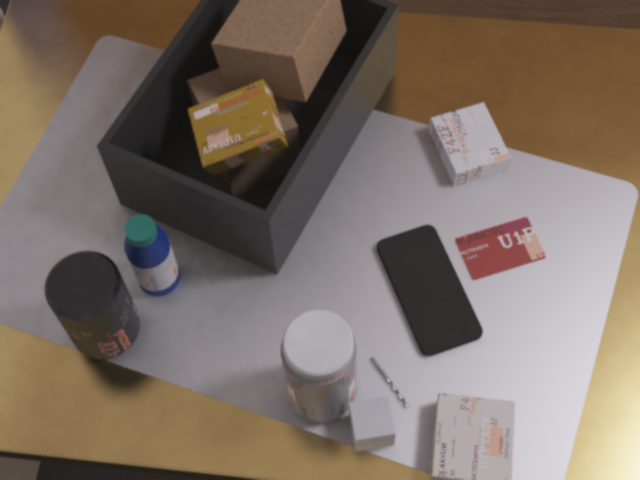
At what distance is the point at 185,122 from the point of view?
3.924ft

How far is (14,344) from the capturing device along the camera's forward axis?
1.076 m

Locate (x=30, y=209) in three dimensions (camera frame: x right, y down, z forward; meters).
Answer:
(-0.325, -0.034, 1.151)

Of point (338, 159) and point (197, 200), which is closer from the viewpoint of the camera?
point (197, 200)

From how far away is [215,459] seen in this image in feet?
3.319

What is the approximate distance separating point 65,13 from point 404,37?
425mm

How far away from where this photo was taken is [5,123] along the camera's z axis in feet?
3.964

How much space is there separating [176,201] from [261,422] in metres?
0.244

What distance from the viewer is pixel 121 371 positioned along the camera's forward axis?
3.471 ft

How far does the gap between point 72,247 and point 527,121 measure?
0.536 meters

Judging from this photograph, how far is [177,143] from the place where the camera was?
118.3cm

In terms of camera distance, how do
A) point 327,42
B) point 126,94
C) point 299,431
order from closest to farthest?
point 299,431 < point 327,42 < point 126,94

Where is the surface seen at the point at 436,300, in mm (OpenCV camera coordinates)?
(122, 63, 1074)

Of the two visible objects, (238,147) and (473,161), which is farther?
(473,161)

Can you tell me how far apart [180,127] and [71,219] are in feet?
0.543

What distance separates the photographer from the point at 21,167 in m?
1.179

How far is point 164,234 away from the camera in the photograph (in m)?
1.035
